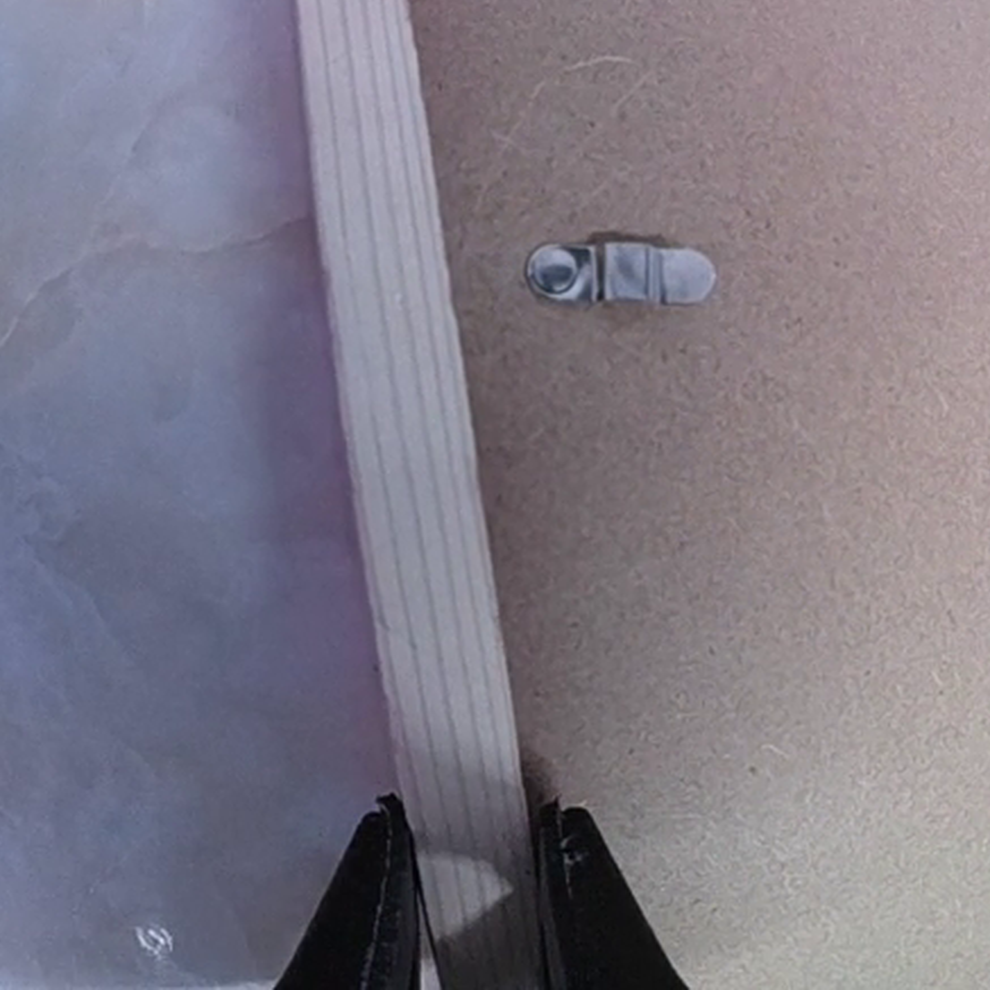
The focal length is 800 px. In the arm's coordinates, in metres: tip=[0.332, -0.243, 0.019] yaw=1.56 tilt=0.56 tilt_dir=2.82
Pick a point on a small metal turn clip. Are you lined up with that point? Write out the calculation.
Small metal turn clip: pixel (619, 272)
Going straight down, the gripper lands at: (461, 817)
Error right in the image ≈ 0.024 m
Error up in the image ≈ 0.076 m
Image right, in the arm's axes = (cos(yaw), sin(yaw)) = (cos(1.56), sin(1.56)) = (0.011, 1.000)
Image up, in the arm's axes = (-sin(yaw), cos(yaw)) = (-1.000, 0.011)
Move = error right × image right + error up × image up = 0.024 × (0.011, 1.000) + 0.076 × (-1.000, 0.011) = (-0.076, 0.025) m
Target = tip + move = (0.332, -0.243) + (-0.076, 0.025) = (0.256, -0.218) m
Length of the move = √((-0.076)² + 0.025²) = 0.080 m
Lined up (within 0.02 m)? 0.080 ≥ 0.02, so no
